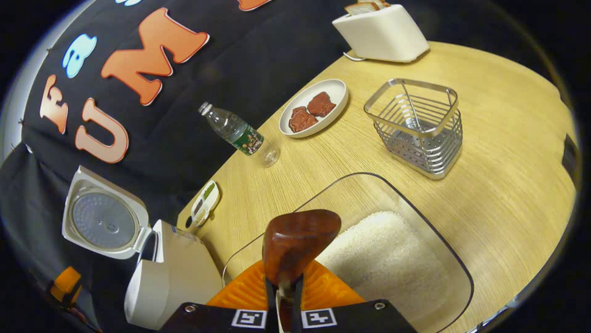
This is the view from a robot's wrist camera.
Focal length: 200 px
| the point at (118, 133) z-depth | 54.2 cm |
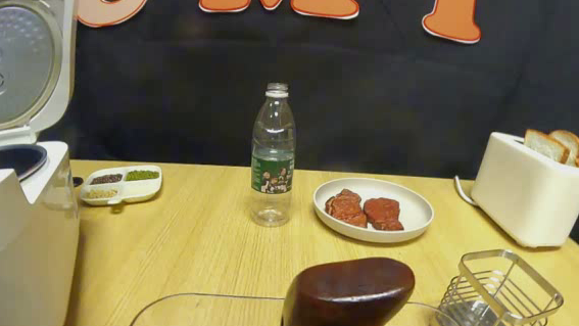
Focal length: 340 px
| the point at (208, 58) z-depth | 70.3 cm |
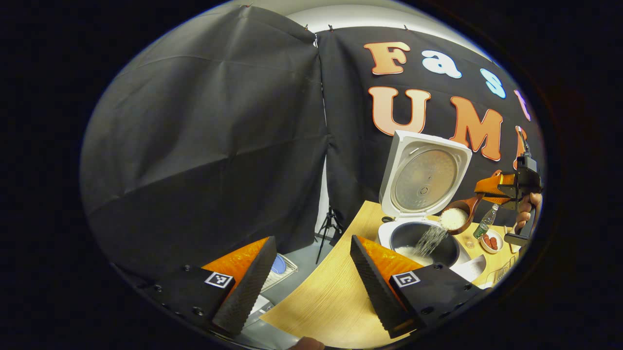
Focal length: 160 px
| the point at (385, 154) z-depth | 79.7 cm |
